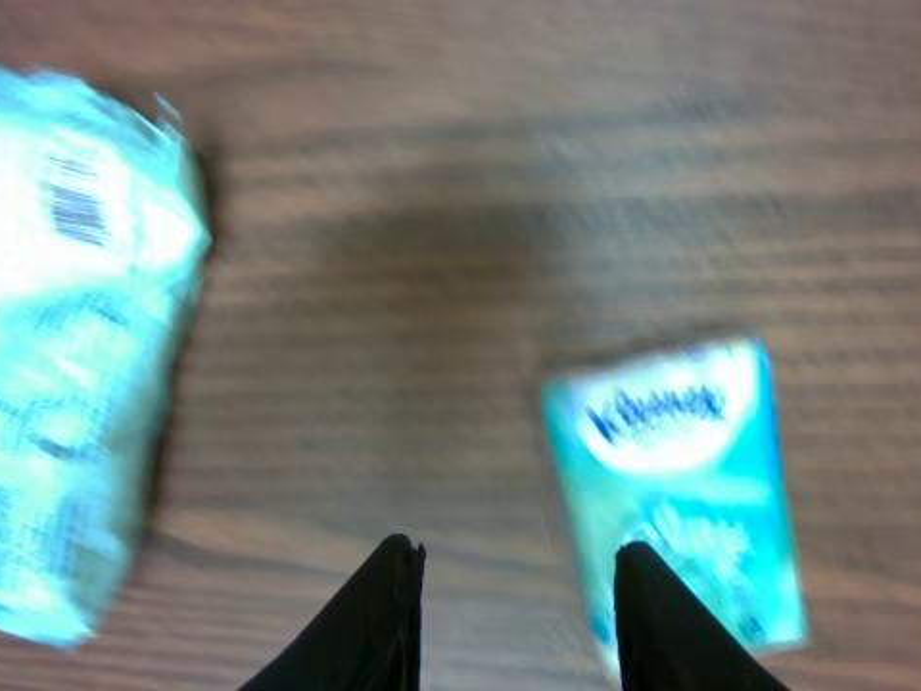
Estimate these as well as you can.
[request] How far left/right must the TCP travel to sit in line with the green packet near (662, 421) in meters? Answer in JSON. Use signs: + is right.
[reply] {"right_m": 0.032}
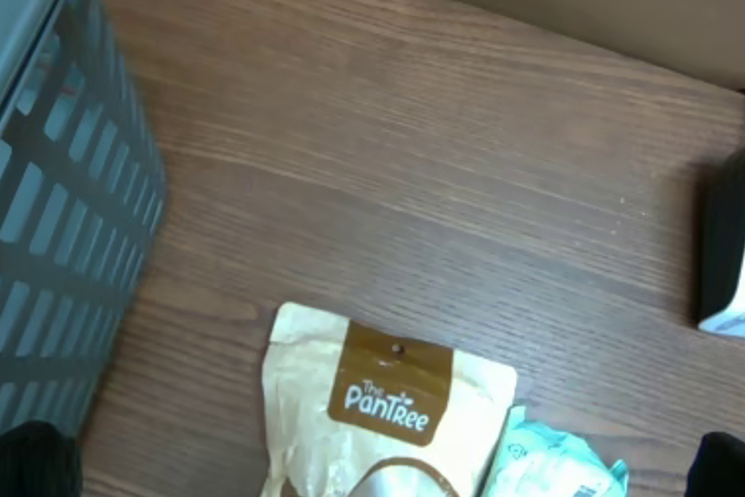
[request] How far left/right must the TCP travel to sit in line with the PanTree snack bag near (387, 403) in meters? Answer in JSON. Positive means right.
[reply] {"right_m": 0.005}
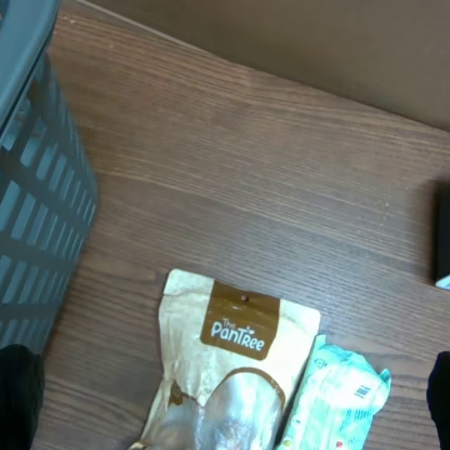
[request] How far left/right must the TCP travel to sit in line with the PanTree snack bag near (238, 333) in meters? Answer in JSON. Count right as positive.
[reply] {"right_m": 0.005}
